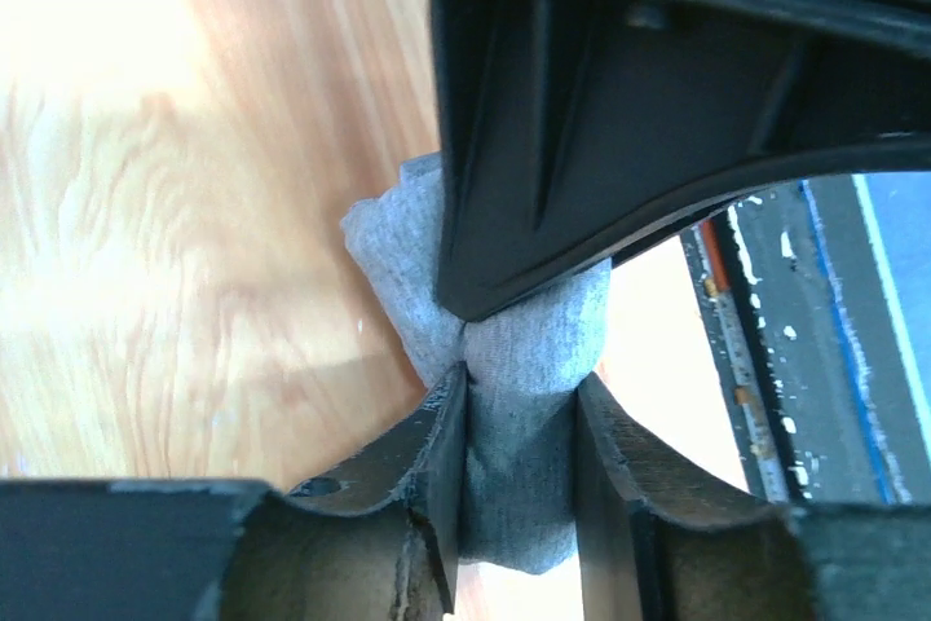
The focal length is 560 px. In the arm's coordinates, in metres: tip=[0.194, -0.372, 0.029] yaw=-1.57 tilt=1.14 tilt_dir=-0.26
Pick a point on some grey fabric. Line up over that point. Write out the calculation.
Grey fabric: pixel (530, 349)
Where the gripper would land: (484, 385)
Error right in the picture ≈ -0.011 m (as if seen from straight overhead; perspective puts the point's pixel right of the landing spot)
Error up in the picture ≈ 0.006 m
Picture right, in the arm's axes = (cos(yaw), sin(yaw)) = (cos(-1.57), sin(-1.57)) = (0.001, -1.000)
Picture up, in the arm's axes = (-sin(yaw), cos(yaw)) = (1.000, 0.001)
Move = error right × picture right + error up × picture up = -0.011 × (0.001, -1.000) + 0.006 × (1.000, 0.001) = (0.006, 0.011) m
New position = tip + move = (0.194, -0.372) + (0.006, 0.011) = (0.200, -0.361) m
Distance to move = √(0.006² + 0.011²) = 0.013 m
Lined up to begin with (within 0.02 m)? 0.013 < 0.02, so yes
